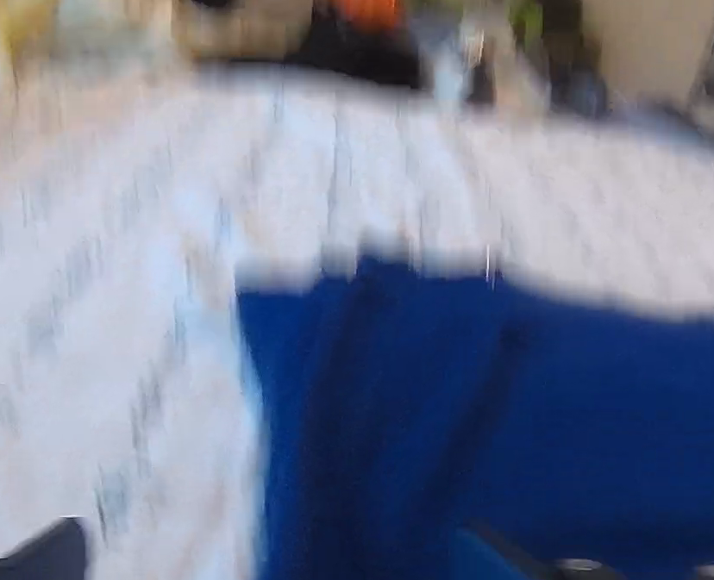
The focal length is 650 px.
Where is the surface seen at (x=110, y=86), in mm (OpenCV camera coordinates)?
(-238, -211, 590)

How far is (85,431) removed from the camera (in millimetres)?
229

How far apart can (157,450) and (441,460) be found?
0.11 metres

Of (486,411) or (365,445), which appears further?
(486,411)

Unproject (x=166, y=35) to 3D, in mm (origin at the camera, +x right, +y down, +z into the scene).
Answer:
(-213, -306, 694)

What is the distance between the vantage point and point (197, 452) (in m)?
0.23

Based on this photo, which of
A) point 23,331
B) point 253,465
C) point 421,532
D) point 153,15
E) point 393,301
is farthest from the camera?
point 153,15

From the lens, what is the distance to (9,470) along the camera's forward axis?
203 millimetres

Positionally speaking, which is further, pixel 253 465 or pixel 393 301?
pixel 393 301

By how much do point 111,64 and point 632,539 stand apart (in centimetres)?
70.8

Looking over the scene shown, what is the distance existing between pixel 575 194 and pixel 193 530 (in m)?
0.49

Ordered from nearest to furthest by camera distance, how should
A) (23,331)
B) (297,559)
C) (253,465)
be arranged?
(297,559)
(253,465)
(23,331)

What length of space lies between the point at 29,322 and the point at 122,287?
54 mm

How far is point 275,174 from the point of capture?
18.63 inches

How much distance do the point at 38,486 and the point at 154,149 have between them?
337 mm

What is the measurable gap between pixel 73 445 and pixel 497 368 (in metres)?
0.18

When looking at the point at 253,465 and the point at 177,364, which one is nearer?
the point at 253,465

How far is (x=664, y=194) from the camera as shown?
2.203 ft

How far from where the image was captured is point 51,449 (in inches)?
8.55

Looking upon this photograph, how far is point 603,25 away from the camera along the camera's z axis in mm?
2579

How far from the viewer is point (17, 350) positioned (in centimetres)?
25.9

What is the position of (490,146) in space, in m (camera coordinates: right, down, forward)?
(0.140, -0.151, 0.650)

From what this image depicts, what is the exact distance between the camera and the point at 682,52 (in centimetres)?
226.3
